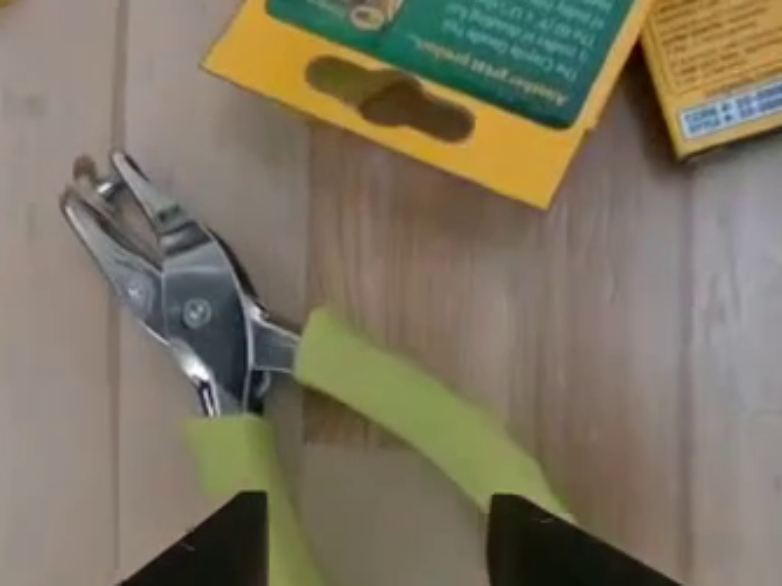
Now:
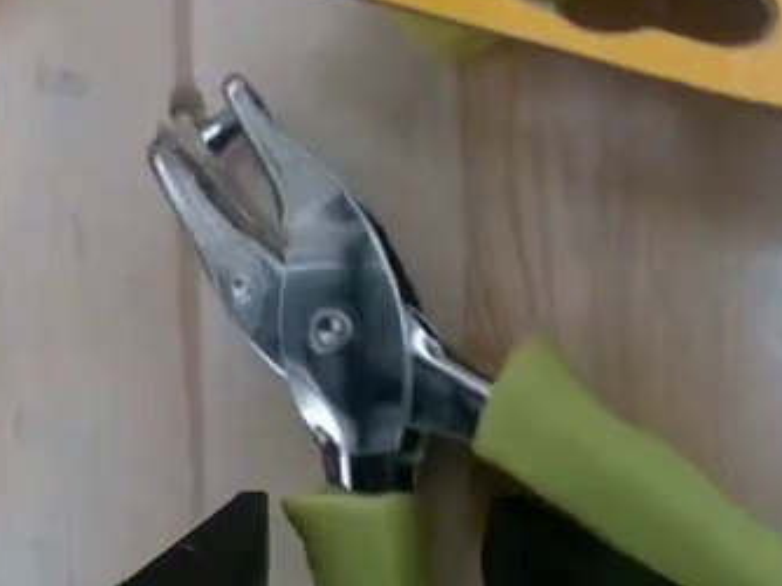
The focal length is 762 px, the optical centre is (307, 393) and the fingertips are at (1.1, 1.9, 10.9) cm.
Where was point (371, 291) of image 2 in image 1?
[222, 287]
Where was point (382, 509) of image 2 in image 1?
[241, 427]
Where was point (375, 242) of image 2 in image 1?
[224, 256]
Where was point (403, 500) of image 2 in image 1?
[255, 420]
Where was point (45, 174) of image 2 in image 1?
[6, 169]
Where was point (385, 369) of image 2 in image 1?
[235, 335]
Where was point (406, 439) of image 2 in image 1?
[253, 378]
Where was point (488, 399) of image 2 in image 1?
[299, 346]
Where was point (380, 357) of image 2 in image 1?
[231, 327]
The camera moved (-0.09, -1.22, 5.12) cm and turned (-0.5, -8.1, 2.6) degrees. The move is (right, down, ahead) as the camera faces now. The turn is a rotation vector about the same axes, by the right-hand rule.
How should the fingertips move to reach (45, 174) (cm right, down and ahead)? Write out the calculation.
In image 1: (6, 169)
Lens distortion: small
Without the rotation = (6, 169) rotated by (0.5, 8.1, -2.6) degrees = (115, 183)
Parallax in x = 115 - 45 = 70 px
Pixels from centre = 115 - 307 = -192 px
Depth = (focal length · move right - pixels from centre · move ahead) / parallax = (762 · (-0.09) - (-192) · 5.12) / 70 = (-68.58 - (-983.04)) / 70 = 914.46 / 70 = 13.1 cm
Right of the camera = (x - centre x) · depth / focal length = (45 - 307) · 13.1 / 762 = -4.5 cm
Down from the camera = (y - centre y) · depth / focal length = (174 - 393) · 13.1 / 762 = -3.8 cm
Offset = (right, down, depth) - fingertips = (-4.5, -3.8, 13.1) - (1.1, 1.9, 10.9) = (-5.6, -5.7, 2.2) cm
Would closing now pinch that exact spot? no
